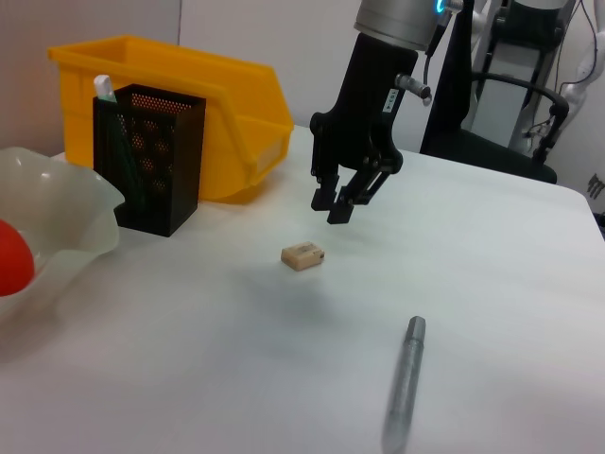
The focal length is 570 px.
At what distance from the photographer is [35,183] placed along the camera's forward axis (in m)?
0.469

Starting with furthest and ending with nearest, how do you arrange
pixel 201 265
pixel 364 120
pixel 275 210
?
pixel 275 210, pixel 201 265, pixel 364 120

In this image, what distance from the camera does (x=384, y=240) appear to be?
1.835ft

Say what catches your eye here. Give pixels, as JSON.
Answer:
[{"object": "yellow bin", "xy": [235, 105]}]

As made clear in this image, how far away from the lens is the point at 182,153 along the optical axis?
487mm

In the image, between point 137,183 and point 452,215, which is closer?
point 137,183

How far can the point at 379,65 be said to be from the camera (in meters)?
0.394

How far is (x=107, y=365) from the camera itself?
0.350 meters

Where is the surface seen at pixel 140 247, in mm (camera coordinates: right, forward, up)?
(-129, 479, -15)

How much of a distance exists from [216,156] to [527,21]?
2.056 metres

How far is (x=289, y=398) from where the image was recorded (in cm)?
34.7

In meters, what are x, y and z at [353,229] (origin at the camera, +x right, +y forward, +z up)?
(0.057, 0.573, 0.000)

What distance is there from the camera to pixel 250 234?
1.738 ft

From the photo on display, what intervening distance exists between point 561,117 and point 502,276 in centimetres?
150.8

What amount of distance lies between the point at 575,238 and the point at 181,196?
0.427m

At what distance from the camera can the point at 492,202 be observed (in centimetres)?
69.7

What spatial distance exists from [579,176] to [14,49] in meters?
2.510

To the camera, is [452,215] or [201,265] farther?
[452,215]
